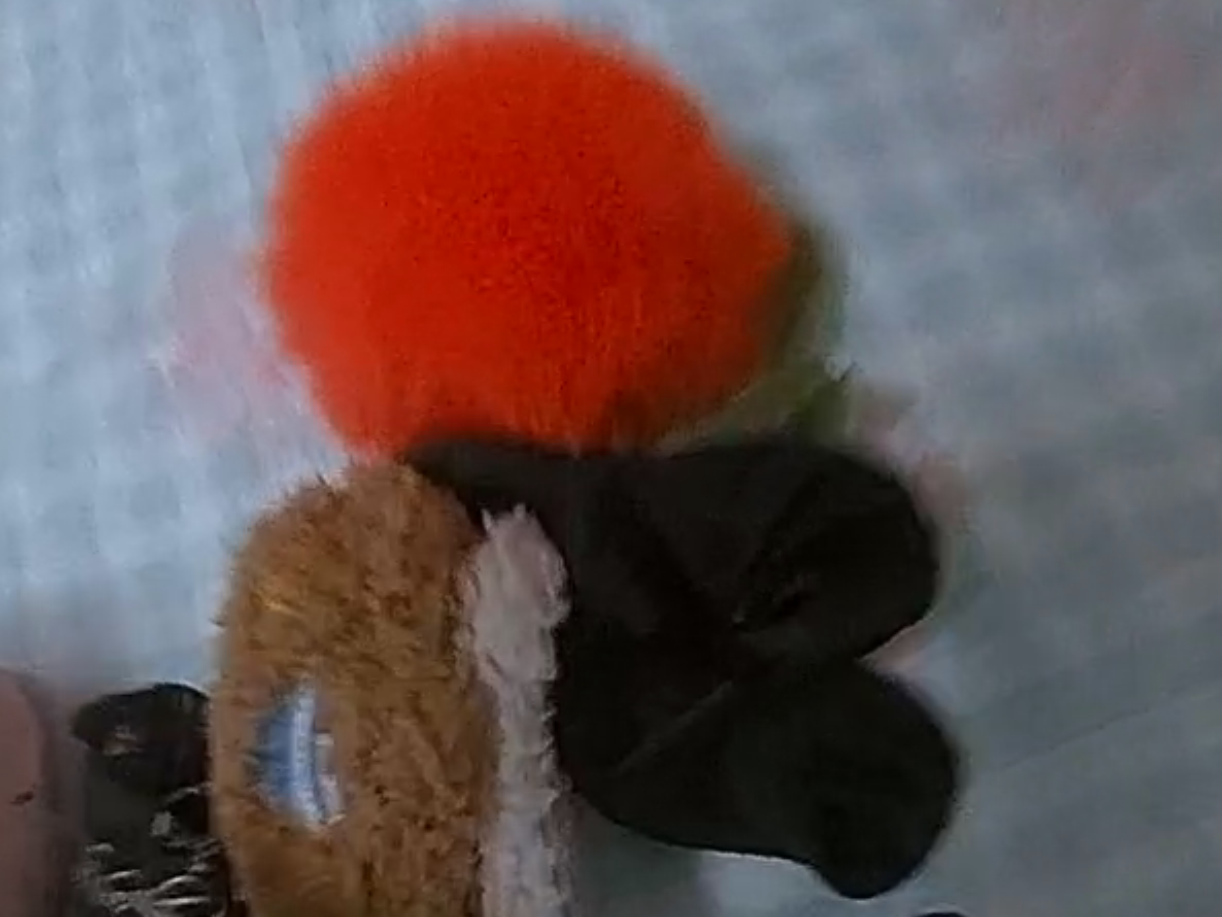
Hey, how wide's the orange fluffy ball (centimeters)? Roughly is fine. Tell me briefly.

Roughly 8 cm.

